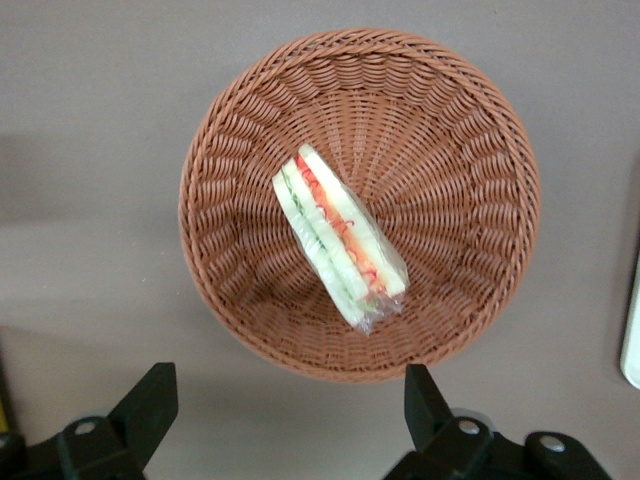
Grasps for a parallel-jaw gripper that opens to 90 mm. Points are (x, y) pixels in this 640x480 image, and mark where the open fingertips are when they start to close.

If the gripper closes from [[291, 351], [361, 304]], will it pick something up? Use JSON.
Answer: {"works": false, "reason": "finger_hits_object"}

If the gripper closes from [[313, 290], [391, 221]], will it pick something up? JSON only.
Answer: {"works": true}

